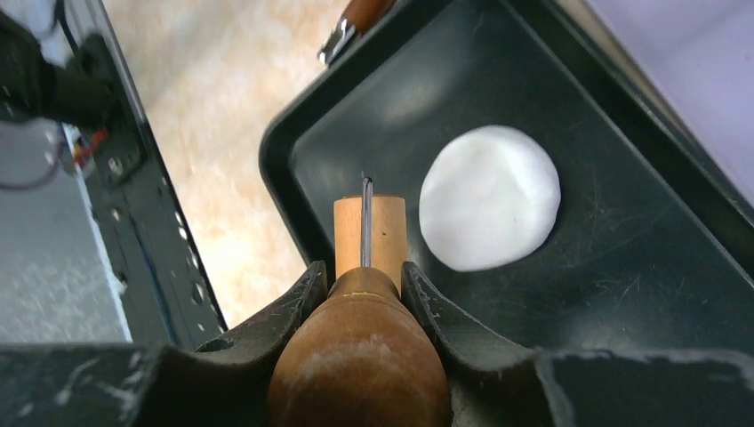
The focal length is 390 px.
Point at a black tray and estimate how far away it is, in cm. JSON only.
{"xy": [635, 280], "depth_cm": 22.7}
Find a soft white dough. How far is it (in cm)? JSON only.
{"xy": [491, 187], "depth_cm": 23.6}
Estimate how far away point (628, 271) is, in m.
0.228
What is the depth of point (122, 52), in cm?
45.3
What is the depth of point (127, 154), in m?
0.418
